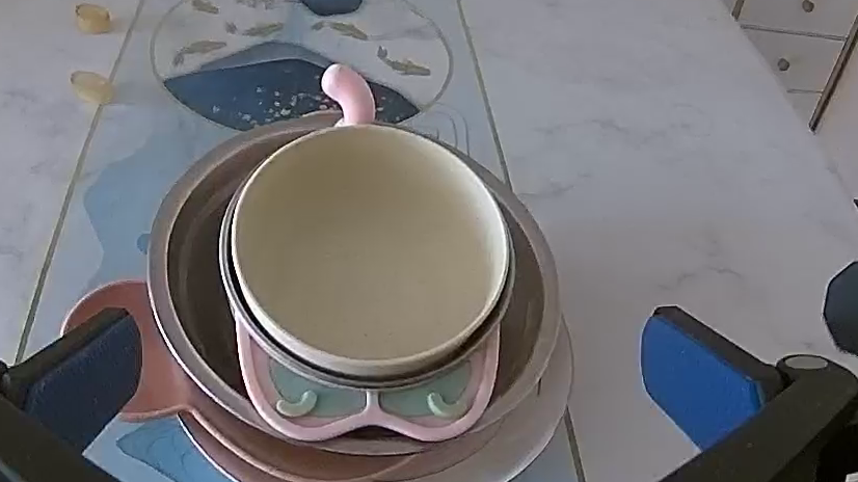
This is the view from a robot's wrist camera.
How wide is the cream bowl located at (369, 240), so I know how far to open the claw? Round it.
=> 11cm
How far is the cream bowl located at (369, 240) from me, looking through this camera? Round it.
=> 33cm
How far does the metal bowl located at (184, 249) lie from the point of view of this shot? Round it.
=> 35cm
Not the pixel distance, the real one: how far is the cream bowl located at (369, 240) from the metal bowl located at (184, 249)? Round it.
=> 9cm
